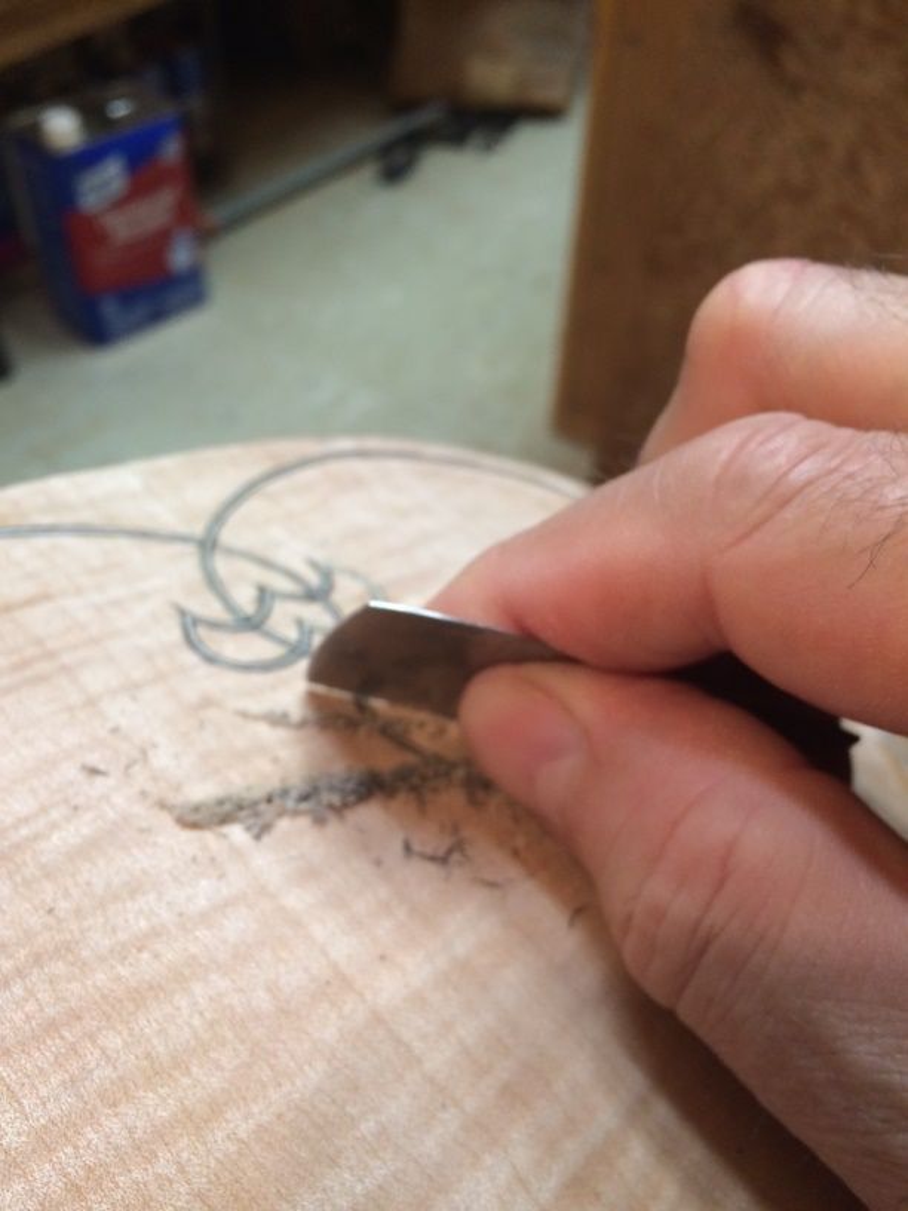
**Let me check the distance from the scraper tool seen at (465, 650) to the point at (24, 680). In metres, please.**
Approx. 0.056 metres

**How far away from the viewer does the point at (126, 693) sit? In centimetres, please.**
Approx. 21.3 centimetres

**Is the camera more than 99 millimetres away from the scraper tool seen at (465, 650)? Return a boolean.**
True

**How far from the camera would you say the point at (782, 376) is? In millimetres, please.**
Approx. 212 millimetres

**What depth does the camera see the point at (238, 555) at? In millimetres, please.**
Approx. 243 millimetres

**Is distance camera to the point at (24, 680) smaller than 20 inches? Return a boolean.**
True

